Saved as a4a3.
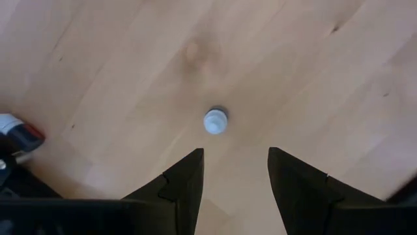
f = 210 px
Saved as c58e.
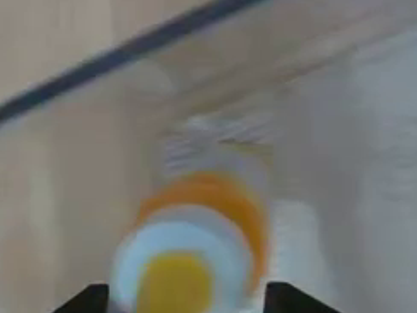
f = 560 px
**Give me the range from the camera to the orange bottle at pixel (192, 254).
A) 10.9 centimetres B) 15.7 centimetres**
A) 10.9 centimetres

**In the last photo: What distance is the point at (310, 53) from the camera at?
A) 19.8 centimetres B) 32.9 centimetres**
A) 19.8 centimetres

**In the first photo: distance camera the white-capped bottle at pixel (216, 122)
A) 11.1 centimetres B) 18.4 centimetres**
B) 18.4 centimetres

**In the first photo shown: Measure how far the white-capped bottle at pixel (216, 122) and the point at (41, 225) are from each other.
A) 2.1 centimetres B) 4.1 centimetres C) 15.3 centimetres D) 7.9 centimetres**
C) 15.3 centimetres

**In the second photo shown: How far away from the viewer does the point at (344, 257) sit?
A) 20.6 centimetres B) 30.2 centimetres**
A) 20.6 centimetres

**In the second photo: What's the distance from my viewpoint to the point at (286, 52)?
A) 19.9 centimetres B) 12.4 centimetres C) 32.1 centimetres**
A) 19.9 centimetres

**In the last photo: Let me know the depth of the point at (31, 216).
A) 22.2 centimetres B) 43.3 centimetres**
A) 22.2 centimetres

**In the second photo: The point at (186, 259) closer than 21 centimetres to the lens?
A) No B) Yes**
B) Yes

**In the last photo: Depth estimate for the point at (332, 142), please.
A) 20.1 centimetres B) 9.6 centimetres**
A) 20.1 centimetres

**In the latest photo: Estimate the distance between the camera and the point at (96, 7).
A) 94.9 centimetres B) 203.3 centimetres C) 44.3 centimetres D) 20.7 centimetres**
D) 20.7 centimetres

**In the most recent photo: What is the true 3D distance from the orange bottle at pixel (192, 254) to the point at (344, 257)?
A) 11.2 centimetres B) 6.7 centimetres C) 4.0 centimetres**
A) 11.2 centimetres

